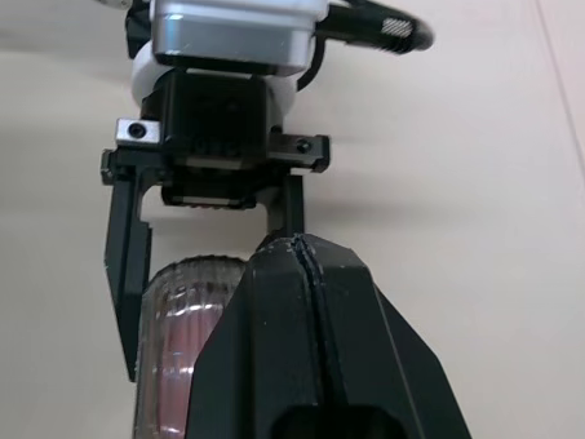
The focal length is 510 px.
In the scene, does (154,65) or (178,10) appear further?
(154,65)

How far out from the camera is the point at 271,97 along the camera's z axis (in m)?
0.181

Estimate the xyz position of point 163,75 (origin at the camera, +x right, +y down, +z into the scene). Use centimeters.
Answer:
(-4.6, -5.2, 17.6)

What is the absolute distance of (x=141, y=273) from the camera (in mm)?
167

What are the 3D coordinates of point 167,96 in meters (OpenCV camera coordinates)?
(-0.042, -0.042, 0.168)

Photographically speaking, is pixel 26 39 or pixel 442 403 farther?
pixel 26 39

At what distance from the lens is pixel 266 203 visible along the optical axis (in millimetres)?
204

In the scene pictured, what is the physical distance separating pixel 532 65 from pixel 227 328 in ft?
1.095

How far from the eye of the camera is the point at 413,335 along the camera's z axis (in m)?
0.070

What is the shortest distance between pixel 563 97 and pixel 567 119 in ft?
0.054

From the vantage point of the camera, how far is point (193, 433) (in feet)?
0.193

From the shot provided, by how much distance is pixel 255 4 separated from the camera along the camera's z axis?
0.399 ft

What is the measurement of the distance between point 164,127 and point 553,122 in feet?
0.842

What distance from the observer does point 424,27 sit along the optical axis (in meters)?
0.156

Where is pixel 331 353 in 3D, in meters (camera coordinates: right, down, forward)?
(0.005, 0.017, 0.064)

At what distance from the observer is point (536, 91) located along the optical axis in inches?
12.92

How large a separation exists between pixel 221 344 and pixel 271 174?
0.130m

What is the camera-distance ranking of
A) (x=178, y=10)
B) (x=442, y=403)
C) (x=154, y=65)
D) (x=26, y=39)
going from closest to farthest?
(x=442, y=403) → (x=178, y=10) → (x=154, y=65) → (x=26, y=39)

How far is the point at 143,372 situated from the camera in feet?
0.470

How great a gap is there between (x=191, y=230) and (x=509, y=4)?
0.273 meters

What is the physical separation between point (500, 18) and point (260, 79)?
0.247 metres

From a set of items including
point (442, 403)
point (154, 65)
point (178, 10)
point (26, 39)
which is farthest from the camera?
point (26, 39)
